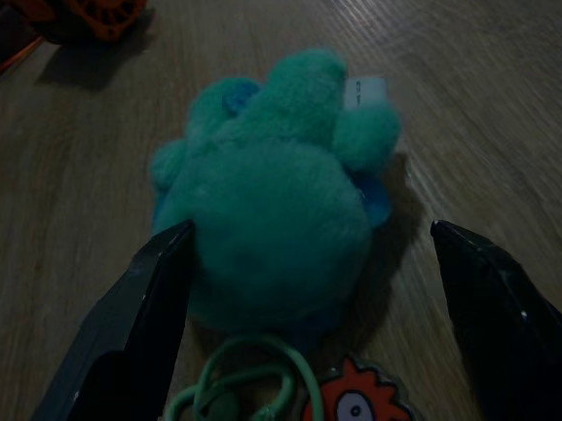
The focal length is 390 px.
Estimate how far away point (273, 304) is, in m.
0.104
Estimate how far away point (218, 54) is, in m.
0.250
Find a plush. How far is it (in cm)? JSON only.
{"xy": [268, 163], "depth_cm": 10.5}
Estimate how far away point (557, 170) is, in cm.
12.8
